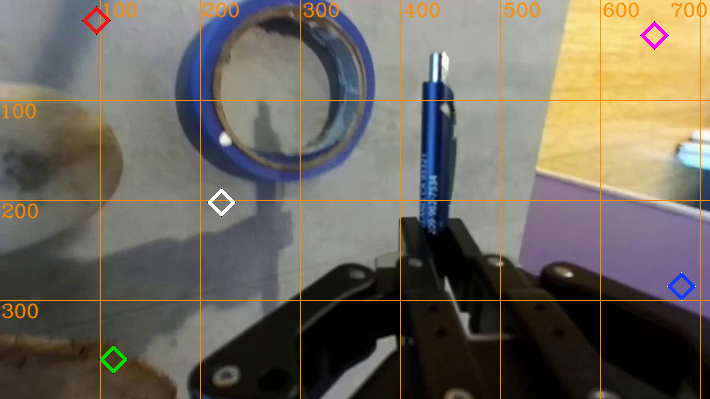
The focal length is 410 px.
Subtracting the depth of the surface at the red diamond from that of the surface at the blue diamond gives 0.91m.
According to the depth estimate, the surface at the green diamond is 0.18m from the camera.
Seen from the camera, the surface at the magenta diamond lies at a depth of 1.79m.
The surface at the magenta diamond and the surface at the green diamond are 2.29m apart.
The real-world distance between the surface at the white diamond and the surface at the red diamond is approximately 0.10m.
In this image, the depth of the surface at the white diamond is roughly 0.23m.
